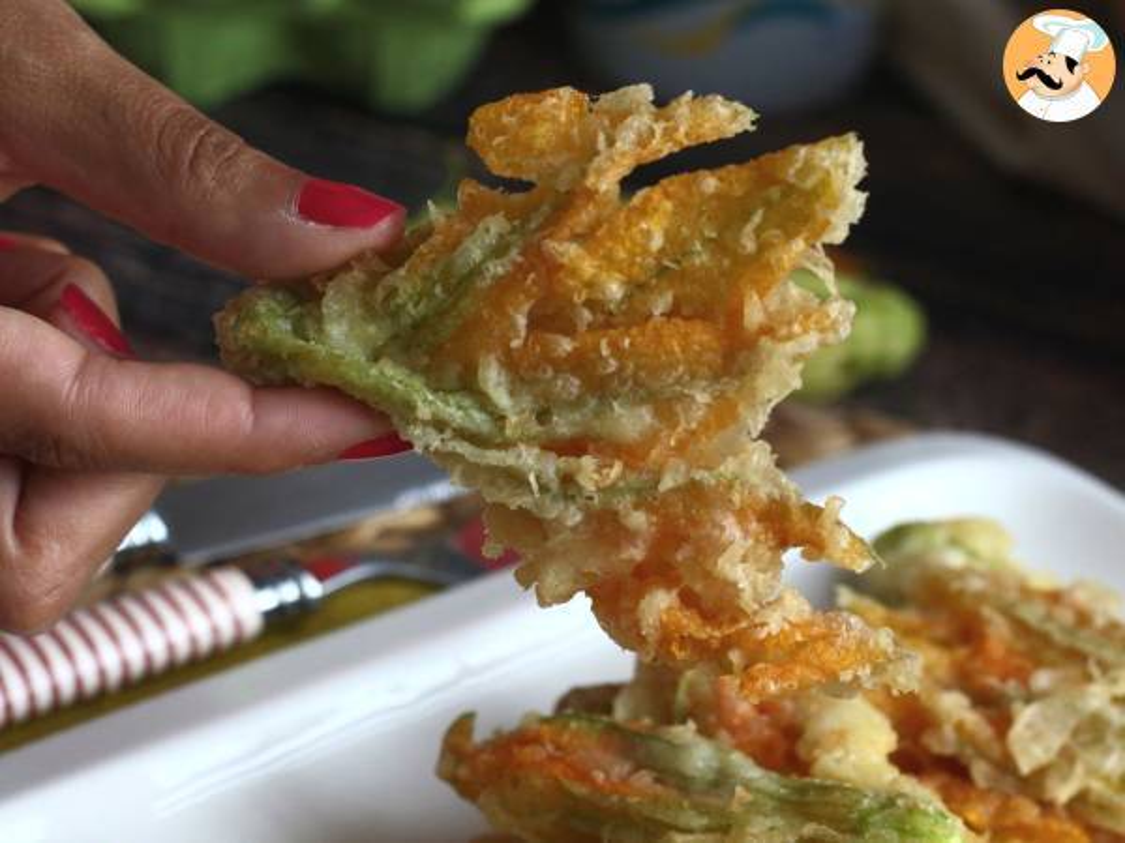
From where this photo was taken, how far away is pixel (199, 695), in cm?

About 48 cm.

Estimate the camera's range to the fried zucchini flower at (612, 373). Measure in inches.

About 15 in.

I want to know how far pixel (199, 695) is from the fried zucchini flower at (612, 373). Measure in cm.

About 14 cm.

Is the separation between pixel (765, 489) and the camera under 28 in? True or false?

True.

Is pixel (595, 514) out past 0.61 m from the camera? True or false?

False.

